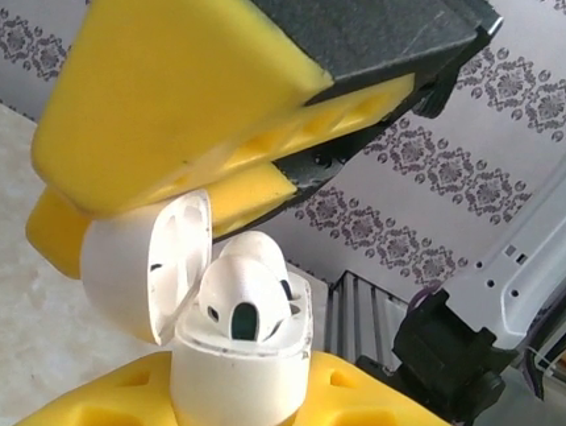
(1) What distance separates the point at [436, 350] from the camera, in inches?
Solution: 17.5 inches
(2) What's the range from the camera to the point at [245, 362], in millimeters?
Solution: 68 millimeters
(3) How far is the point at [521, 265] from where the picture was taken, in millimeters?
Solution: 416 millimeters
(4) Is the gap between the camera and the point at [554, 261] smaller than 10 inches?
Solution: no
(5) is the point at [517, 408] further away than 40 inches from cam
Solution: no
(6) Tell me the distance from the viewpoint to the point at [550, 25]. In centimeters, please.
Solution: 66.6 centimeters
